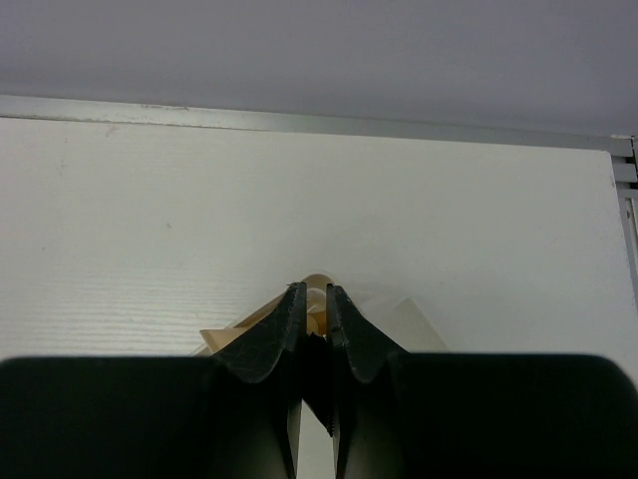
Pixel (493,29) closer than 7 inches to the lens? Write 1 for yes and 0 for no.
0
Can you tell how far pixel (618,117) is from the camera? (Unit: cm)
Somewhere near 39.8 centimeters.
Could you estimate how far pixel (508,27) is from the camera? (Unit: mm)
The camera is 277 millimeters from pixel (508,27).
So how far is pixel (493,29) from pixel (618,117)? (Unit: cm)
Looks like 22.1 centimeters.
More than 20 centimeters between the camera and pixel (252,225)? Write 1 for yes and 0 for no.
1
